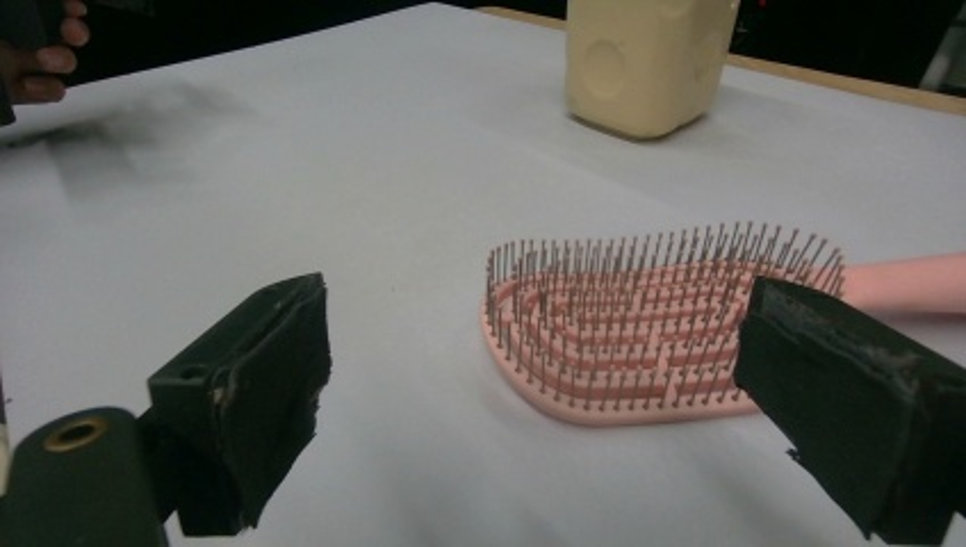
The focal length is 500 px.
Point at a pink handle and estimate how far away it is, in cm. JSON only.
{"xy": [914, 286], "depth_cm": 17.9}
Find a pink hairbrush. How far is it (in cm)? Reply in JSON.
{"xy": [611, 315], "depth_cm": 18.4}
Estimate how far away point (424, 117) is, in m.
0.364
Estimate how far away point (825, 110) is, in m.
0.338
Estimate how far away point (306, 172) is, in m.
0.310
